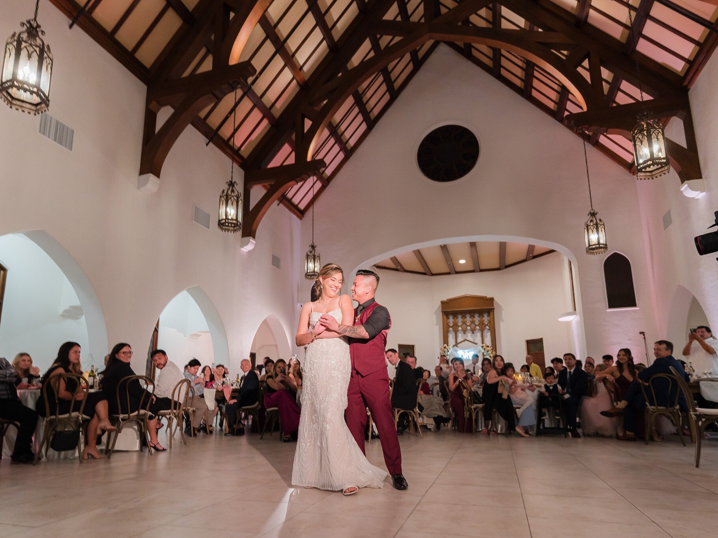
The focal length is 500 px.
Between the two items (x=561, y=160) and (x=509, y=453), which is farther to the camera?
(x=561, y=160)

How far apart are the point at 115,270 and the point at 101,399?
2216 millimetres

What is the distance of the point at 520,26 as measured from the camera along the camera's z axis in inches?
370

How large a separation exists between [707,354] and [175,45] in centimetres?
796

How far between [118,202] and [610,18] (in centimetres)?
746

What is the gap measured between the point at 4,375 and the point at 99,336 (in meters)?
2.03

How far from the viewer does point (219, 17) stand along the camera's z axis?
6841mm

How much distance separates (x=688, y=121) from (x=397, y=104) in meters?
6.04

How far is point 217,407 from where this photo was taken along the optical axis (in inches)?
311

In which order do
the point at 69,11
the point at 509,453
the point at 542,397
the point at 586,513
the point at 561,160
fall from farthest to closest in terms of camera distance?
1. the point at 561,160
2. the point at 542,397
3. the point at 69,11
4. the point at 509,453
5. the point at 586,513

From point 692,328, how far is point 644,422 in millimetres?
6836

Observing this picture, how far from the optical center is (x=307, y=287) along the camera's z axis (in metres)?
11.8

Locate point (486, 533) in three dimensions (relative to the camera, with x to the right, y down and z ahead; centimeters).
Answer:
(51, 106, 203)

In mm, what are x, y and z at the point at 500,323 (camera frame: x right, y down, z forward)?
(4390, 1709, 15703)

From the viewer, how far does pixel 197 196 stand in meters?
8.41

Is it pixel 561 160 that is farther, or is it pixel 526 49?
pixel 561 160

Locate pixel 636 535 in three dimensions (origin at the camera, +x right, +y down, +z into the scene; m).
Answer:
(1.09, 1.05, 2.00)

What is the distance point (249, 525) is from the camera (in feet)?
6.99

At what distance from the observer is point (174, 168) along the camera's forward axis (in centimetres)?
776

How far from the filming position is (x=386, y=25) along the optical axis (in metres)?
9.19

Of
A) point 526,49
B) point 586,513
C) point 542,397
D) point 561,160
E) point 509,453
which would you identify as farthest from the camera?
point 561,160

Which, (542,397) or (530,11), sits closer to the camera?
(542,397)

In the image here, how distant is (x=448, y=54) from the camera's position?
1133 centimetres
